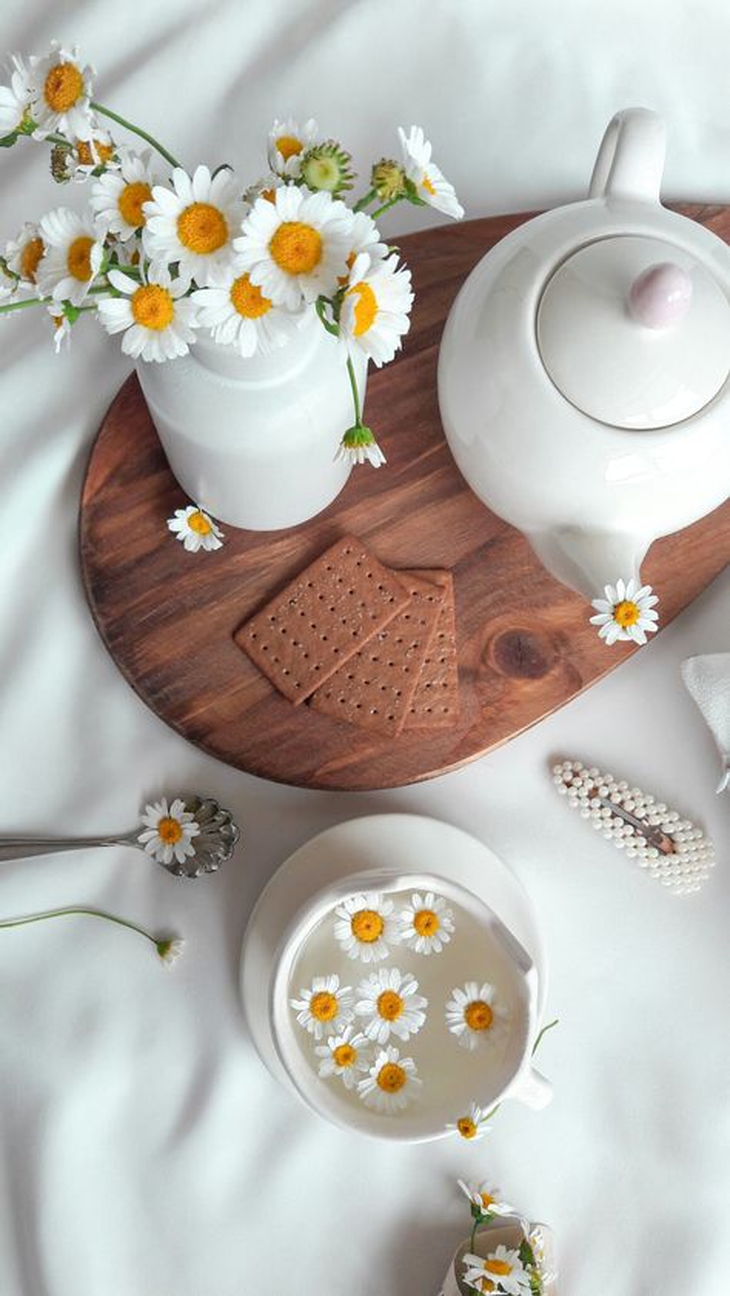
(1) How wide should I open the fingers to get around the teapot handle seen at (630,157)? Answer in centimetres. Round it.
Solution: 2 centimetres
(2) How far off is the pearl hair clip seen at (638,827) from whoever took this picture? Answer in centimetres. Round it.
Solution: 71 centimetres
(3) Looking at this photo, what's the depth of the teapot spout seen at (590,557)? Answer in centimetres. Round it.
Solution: 59 centimetres
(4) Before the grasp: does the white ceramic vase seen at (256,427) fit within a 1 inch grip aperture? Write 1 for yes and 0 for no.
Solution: 0
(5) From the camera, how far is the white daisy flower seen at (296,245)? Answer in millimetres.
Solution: 491 millimetres
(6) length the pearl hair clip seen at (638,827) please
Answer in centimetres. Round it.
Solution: 8 centimetres
